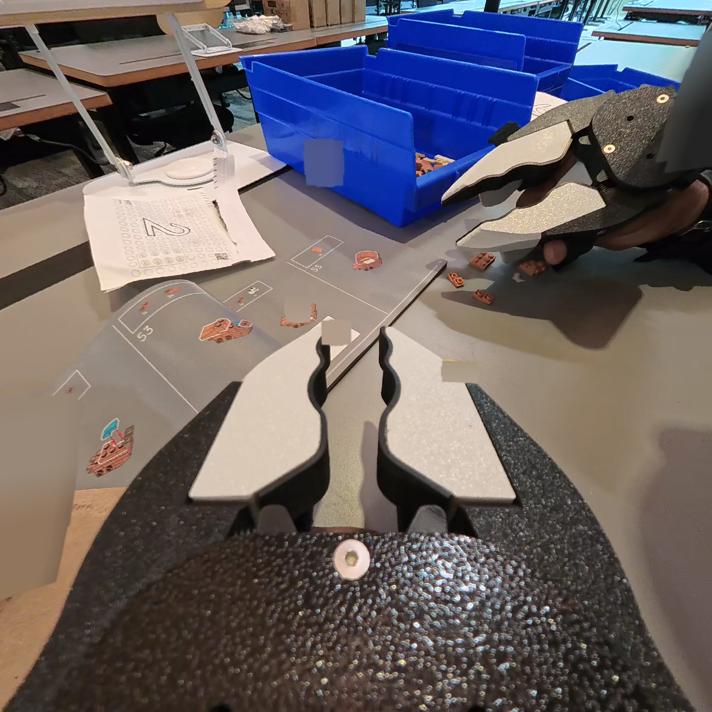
the point at 296,521 depth ... 0.153 m
range the point at 628,26 to the point at 296,521 ... 4.234 m
deeper of the point at 600,331 and the point at 309,459 ... the point at 600,331
